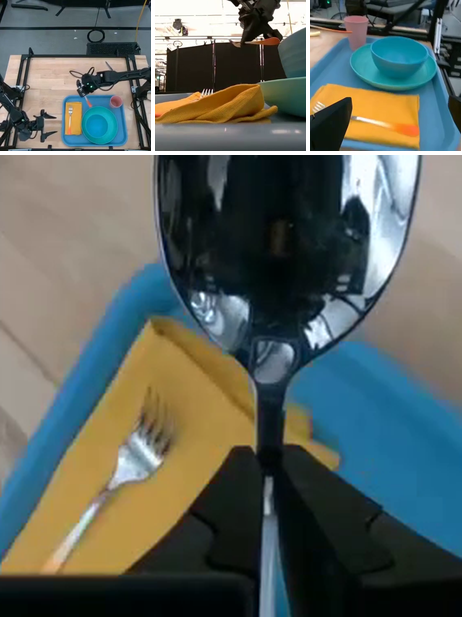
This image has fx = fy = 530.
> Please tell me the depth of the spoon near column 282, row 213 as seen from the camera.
8.6 cm
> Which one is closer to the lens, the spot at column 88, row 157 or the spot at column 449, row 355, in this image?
the spot at column 449, row 355
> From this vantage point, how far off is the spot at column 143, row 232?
29.0 cm
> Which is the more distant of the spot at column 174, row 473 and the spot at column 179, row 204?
the spot at column 174, row 473
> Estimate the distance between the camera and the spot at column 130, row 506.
29.1 cm
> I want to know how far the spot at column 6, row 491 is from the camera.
32.1 cm
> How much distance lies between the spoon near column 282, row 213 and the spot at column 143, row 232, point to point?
22.0 cm
